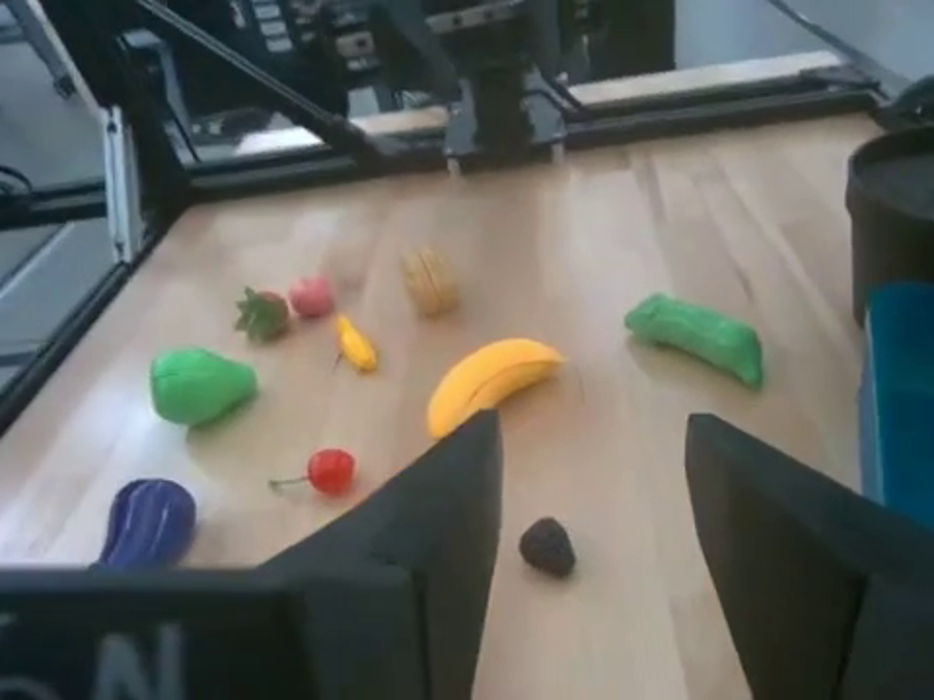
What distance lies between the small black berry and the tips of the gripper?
Looks like 19.7 cm.
